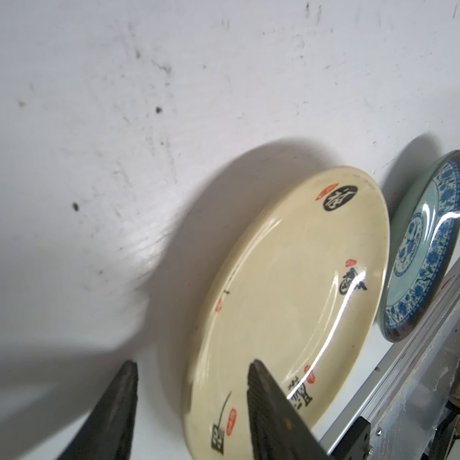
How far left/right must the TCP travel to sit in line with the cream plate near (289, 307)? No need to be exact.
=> Right by 6 cm
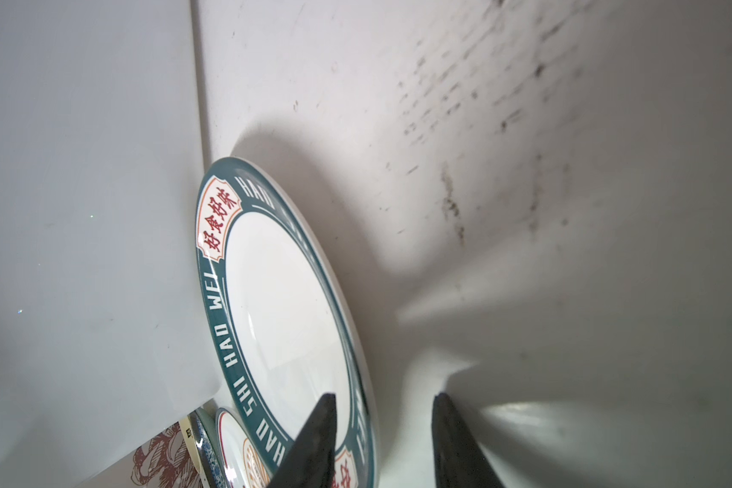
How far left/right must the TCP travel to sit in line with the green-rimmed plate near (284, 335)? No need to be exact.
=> Left by 5 cm
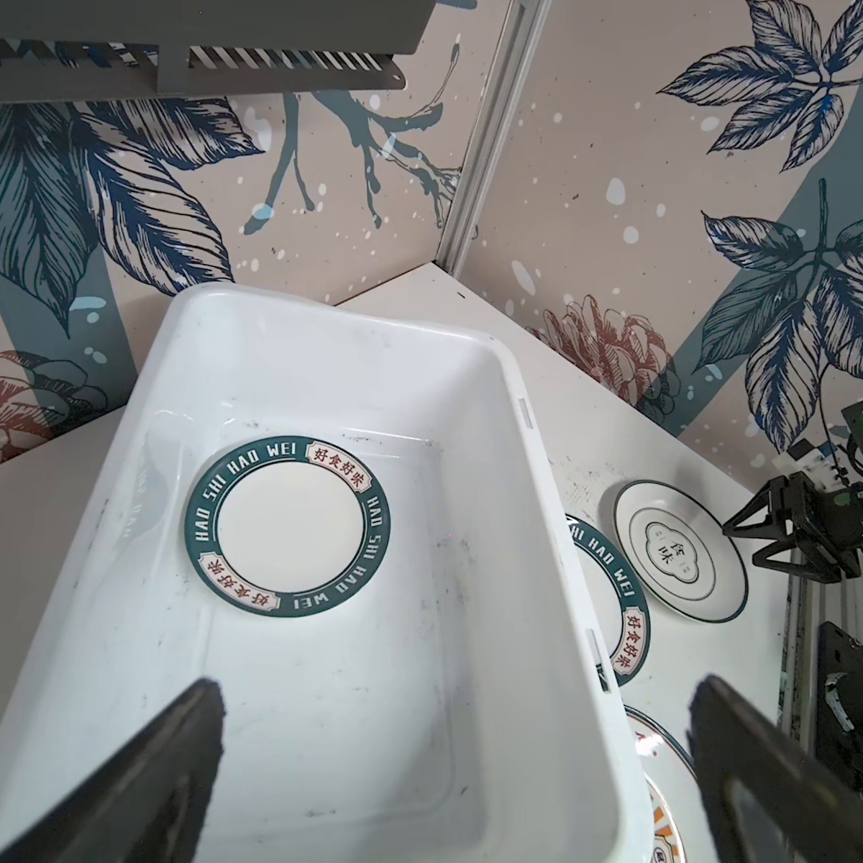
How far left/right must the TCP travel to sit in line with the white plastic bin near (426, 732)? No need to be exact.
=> Left by 2 cm
